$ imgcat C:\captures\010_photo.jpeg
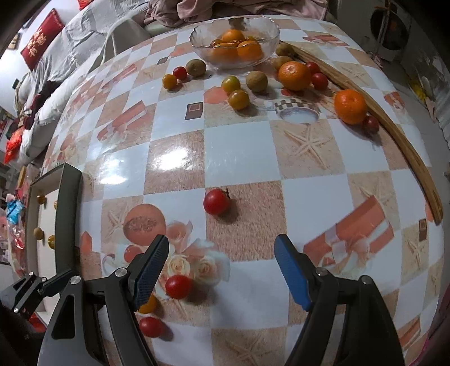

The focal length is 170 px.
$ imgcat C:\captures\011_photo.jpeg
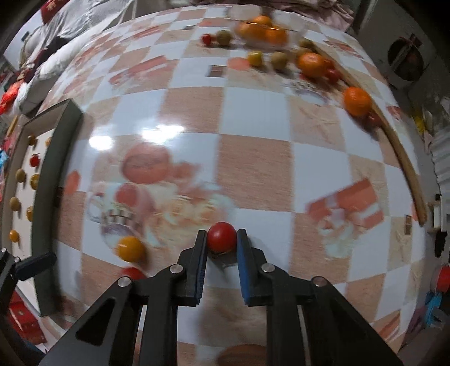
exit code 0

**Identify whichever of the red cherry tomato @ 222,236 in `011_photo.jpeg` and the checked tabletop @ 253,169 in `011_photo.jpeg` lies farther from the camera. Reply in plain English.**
Between the red cherry tomato @ 222,236 in `011_photo.jpeg` and the checked tabletop @ 253,169 in `011_photo.jpeg`, the more distant from the lens is the checked tabletop.

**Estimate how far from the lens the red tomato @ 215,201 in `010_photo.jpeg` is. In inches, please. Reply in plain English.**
The red tomato @ 215,201 in `010_photo.jpeg` sits 5 inches from the camera.

